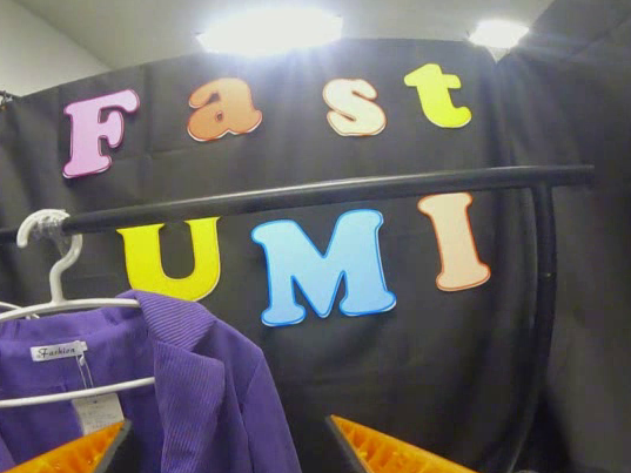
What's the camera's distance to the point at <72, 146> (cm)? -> around 114.2 centimeters
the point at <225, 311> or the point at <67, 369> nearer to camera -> the point at <67, 369>
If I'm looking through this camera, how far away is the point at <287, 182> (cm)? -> around 116.3 centimeters
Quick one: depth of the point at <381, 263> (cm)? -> around 109.9 centimeters
